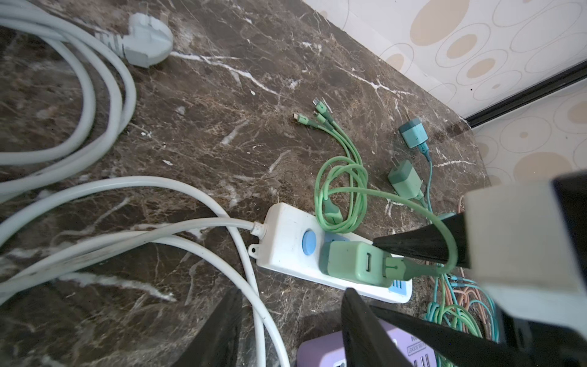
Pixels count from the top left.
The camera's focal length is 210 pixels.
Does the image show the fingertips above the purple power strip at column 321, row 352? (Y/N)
Y
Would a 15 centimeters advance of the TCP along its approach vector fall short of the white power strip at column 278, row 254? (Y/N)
N
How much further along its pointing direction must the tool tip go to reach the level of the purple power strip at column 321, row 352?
approx. 0.03 meters
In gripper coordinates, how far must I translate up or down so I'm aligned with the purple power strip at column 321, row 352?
down 0.10 meters
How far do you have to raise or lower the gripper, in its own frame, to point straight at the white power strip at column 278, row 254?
down 0.03 meters
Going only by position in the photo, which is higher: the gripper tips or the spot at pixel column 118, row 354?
the gripper tips
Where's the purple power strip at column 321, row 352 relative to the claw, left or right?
right
